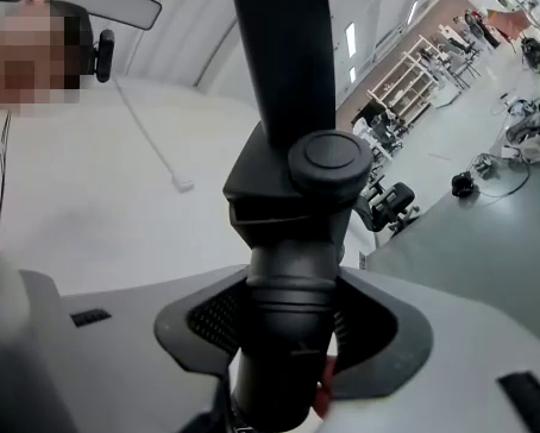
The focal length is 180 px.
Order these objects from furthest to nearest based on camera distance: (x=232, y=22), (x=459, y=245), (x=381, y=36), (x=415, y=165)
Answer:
(x=381, y=36) > (x=415, y=165) > (x=232, y=22) > (x=459, y=245)

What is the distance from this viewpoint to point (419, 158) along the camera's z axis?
2.540 m

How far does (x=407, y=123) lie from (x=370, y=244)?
523.4 cm

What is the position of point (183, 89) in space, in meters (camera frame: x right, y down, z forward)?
(-0.977, -1.287, 1.564)

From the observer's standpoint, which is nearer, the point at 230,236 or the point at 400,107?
the point at 230,236

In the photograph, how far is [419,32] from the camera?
2.685m

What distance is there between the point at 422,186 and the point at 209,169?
102.57 inches

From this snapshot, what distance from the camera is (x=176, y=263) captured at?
67.5 cm

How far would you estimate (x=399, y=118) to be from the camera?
4.280 m

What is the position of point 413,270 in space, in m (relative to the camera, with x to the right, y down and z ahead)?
(0.901, 0.397, 0.959)

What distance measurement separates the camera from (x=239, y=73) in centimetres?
199.7

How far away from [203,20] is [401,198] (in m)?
2.504

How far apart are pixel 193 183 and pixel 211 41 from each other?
5.388ft

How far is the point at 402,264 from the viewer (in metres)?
1.083

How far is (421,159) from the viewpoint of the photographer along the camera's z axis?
2.423 m

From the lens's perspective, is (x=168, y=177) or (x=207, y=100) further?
(x=207, y=100)

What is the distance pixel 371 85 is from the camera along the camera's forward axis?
4.442 m

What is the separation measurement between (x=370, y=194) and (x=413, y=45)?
6349mm

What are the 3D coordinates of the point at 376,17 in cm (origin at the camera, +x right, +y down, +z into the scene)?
(227.0, -439.2, 203.2)

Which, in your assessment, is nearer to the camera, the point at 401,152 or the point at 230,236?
the point at 230,236

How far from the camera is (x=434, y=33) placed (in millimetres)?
2402

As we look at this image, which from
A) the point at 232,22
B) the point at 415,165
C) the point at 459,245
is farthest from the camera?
the point at 415,165

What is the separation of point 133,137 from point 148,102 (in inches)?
19.23
